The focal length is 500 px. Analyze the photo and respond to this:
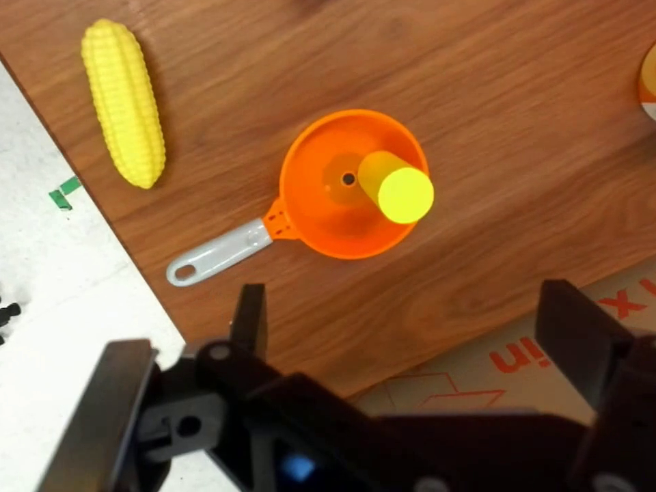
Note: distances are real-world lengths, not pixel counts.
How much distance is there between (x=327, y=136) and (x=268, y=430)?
237 mm

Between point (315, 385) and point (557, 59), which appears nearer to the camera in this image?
point (315, 385)

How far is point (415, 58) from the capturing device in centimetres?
30.7

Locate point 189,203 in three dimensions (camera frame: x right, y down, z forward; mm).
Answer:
(-88, -27, 318)

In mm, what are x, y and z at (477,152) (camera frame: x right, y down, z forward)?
(96, -61, 327)

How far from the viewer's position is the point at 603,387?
0.129 meters

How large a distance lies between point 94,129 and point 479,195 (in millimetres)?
245

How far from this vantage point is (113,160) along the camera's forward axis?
11.87 inches

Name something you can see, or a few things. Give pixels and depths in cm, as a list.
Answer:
- pan (321,219): 31.7 cm
- pale handle (222,251): 29.4 cm
- block (406,195): 26.1 cm

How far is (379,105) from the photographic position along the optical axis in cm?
31.4

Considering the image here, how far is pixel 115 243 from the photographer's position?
1.024 metres

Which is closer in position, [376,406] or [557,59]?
[557,59]

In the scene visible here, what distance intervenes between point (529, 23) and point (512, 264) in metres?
0.154

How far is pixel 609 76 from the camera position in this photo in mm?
321

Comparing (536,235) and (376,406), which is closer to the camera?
(536,235)

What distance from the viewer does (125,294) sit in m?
1.065

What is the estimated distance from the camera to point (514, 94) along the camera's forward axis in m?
0.319

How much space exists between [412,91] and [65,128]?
210mm
